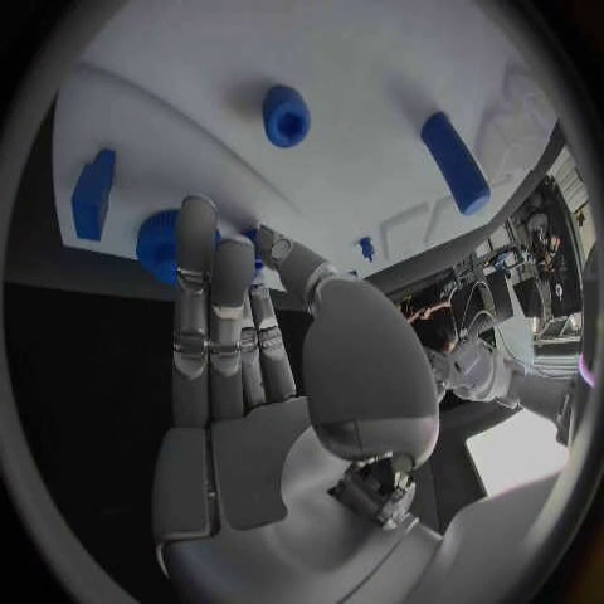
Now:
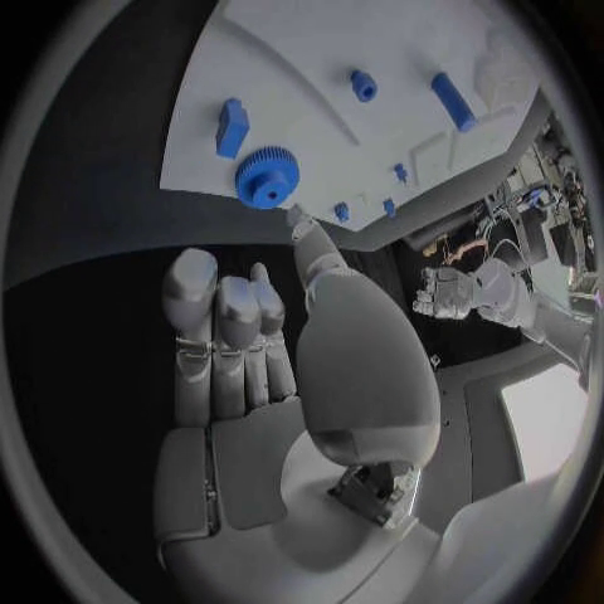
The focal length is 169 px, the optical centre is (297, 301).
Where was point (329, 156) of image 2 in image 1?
[267, 224]
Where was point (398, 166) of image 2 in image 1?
[364, 240]
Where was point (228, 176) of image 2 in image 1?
[130, 238]
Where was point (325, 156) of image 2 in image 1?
[261, 224]
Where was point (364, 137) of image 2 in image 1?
[317, 203]
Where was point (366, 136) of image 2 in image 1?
[321, 201]
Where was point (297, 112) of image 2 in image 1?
[206, 159]
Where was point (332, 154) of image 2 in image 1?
[272, 221]
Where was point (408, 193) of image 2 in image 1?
[374, 266]
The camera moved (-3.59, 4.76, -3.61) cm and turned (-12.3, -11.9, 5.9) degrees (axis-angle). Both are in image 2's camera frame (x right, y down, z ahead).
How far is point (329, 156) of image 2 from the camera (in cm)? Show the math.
Same point in image 1: (267, 224)
Lens distortion: too large to triangulate
Estimated depth ≈ 14.4 cm
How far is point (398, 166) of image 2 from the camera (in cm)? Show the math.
Same point in image 1: (364, 240)
Lens distortion: too large to triangulate
Estimated depth ≈ 17.3 cm
